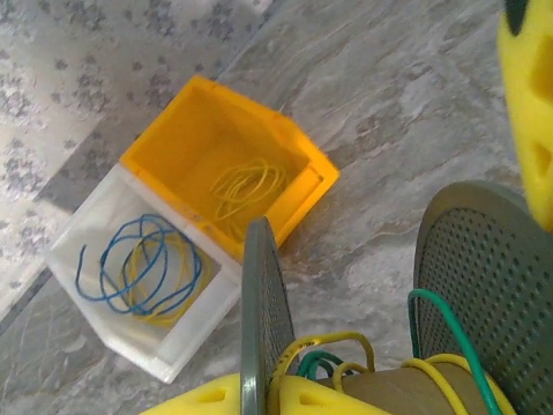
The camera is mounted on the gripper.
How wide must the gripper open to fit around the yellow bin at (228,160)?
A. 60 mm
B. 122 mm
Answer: B
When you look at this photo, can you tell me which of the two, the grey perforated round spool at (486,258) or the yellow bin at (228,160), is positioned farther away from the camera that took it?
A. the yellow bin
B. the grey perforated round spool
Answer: A
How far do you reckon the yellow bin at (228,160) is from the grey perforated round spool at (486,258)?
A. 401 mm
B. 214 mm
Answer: A
